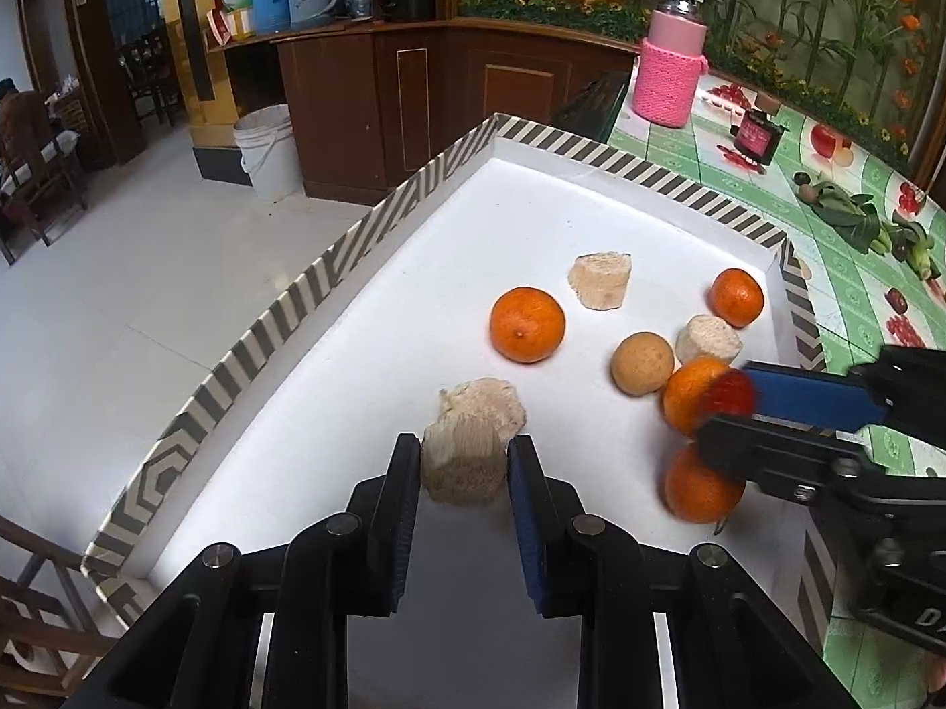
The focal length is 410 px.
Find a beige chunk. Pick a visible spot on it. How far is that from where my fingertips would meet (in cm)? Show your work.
Where the fingertips would meet: at (461, 458), depth ≈ 13.1 cm
Beige chunk: at (599, 276), depth ≈ 18.5 cm
Forward = object depth - fingertip depth = 18.5 - 13.1 = 5.4 cm
Right of the fingertips ≈ 6.5 cm
Down from the fingertips ≈ -7.0 cm
Total distance = √(forward² + right² + down²) = √(5.4² + 6.5² + (-7.0)²) = 11.0 cm
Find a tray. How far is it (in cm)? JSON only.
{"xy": [461, 685], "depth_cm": 9.8}
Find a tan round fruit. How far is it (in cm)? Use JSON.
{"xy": [643, 361], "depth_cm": 15.0}
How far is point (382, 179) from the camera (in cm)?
143.2
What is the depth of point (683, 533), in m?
0.129
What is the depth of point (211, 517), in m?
0.120
